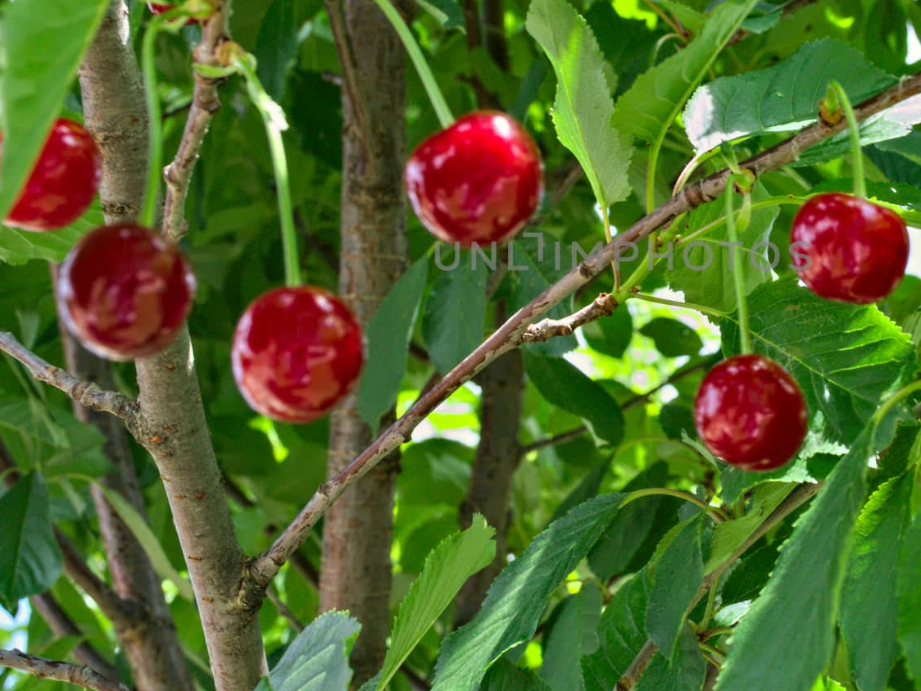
What's the camera's distance to the cherry tree branch @ (650,227)? Answer: Roughly 298 mm.
What's the camera's distance to the green leaf @ (707,42)? Answer: Roughly 290 mm.
What's the camera's distance to the dark red cherry @ (125,291)? Answer: Roughly 229 mm.
What's the camera's distance to the cherry stem @ (276,161)? Answer: Roughly 241 mm.
What's the camera's distance to the spot at (29,538)? Answer: Roughly 444 mm.
